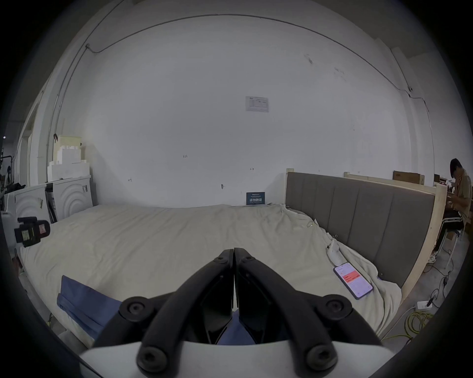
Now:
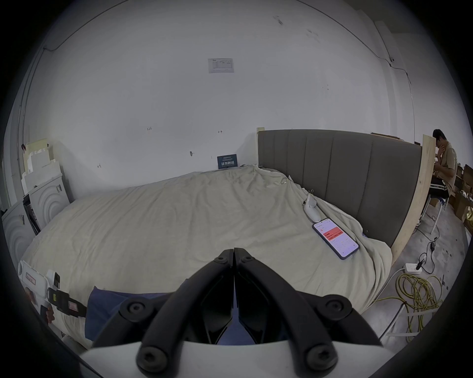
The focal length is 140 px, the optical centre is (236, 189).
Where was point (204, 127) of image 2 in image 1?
[237, 163]
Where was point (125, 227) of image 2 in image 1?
[154, 248]
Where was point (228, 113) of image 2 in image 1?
[260, 152]
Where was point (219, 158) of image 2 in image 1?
[248, 194]
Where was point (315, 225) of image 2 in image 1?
[336, 268]
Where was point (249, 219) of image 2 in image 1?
[277, 259]
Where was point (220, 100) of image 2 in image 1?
[254, 139]
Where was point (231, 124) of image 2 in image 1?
[262, 163]
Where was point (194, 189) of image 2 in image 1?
[223, 223]
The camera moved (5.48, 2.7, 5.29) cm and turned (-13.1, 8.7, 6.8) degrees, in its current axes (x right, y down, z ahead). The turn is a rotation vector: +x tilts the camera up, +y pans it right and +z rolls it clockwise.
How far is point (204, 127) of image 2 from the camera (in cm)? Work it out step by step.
In image 1: (237, 163)
Lens distortion: too large to triangulate
Depth by eye ≈ 109.8 cm
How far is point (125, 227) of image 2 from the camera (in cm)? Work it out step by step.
In image 1: (154, 248)
Lens distortion: too large to triangulate
Depth by eye ≈ 46.3 cm
